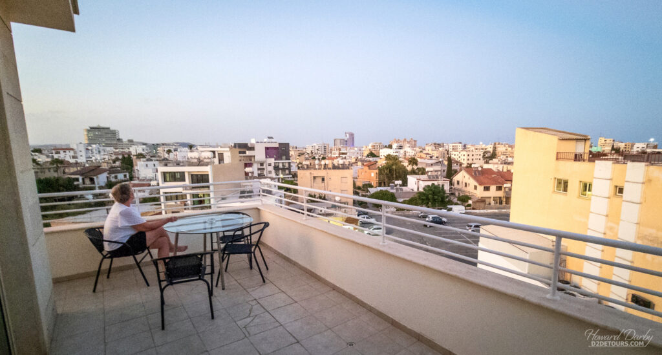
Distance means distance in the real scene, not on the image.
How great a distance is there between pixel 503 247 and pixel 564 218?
5292 millimetres

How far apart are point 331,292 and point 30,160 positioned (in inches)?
136

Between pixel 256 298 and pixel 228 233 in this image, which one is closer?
pixel 256 298

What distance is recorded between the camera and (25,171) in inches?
85.9

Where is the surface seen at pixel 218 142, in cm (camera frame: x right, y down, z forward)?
(-1889, -585, 4162)

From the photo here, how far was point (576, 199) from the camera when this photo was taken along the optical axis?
12273 millimetres

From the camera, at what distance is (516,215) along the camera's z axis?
15.4m

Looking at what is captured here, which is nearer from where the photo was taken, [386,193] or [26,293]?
[26,293]

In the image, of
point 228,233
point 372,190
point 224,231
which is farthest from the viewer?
point 372,190

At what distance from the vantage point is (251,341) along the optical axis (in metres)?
2.37

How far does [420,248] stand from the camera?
2955 mm

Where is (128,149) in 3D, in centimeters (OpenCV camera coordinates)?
(-3303, -453, 4050)

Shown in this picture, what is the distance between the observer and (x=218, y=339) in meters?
2.38

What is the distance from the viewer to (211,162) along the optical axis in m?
26.3

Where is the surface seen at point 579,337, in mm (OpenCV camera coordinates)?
(1448, 930, 1448)

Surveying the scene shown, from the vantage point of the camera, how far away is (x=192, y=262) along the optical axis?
265 cm

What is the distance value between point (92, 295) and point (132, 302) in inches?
27.4

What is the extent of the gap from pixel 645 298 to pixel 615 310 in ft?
42.8

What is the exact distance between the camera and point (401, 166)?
172ft

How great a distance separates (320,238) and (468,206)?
105ft

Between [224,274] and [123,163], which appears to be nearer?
[224,274]

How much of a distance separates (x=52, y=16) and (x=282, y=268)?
392cm

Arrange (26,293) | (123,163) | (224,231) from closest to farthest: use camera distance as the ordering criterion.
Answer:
(26,293) < (224,231) < (123,163)
